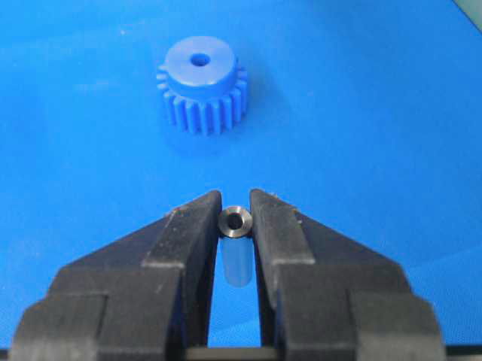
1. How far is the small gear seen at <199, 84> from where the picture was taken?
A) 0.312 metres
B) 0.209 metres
A
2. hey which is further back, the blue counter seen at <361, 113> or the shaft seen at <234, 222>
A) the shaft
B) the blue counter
B
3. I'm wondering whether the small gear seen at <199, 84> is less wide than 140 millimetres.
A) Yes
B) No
A
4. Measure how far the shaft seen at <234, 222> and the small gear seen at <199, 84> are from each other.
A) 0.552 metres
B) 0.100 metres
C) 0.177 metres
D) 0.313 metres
C
